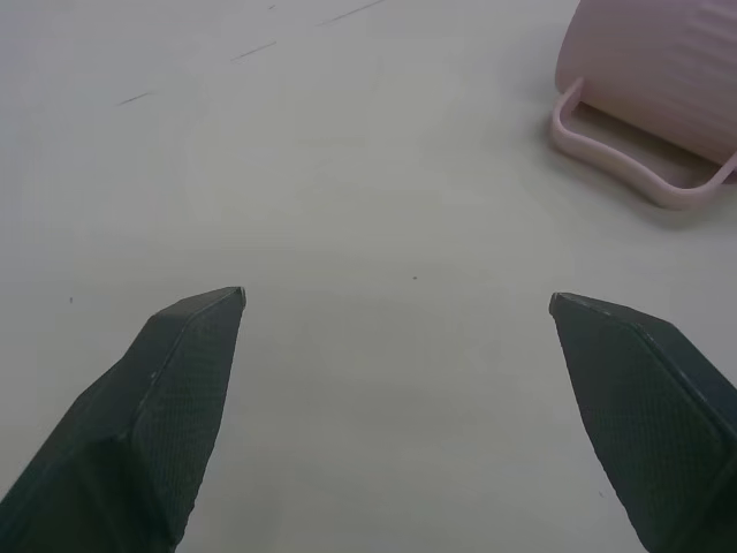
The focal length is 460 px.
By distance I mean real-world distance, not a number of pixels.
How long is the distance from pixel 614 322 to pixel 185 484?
75 millimetres

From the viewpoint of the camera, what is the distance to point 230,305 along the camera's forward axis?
0.311 feet

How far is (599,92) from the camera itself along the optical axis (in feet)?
0.681

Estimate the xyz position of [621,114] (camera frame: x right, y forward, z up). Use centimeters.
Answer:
(11.7, 20.7, 7.6)

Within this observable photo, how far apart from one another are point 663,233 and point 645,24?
0.087 metres

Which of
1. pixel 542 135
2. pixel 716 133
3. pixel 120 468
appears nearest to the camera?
pixel 120 468

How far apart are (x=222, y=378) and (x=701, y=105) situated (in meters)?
0.206

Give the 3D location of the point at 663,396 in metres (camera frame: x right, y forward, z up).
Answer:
(0.042, 0.064, -0.017)

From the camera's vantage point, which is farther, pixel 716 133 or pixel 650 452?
pixel 716 133

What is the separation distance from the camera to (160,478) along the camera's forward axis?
62mm

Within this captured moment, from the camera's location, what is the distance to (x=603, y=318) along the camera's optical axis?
0.265 ft

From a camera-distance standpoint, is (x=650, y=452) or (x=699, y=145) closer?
(x=650, y=452)

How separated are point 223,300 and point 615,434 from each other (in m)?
0.075

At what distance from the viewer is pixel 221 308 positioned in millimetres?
89

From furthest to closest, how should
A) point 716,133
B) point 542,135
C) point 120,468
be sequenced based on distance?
point 542,135 > point 716,133 > point 120,468

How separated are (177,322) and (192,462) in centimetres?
2.3

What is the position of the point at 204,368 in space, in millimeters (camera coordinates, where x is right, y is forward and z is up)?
(-28, 77, -15)

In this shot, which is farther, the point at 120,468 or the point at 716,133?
the point at 716,133

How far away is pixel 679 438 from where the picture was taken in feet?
0.200

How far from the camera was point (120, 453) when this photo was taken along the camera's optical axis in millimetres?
55

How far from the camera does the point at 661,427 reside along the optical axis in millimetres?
64

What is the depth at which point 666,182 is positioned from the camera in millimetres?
191
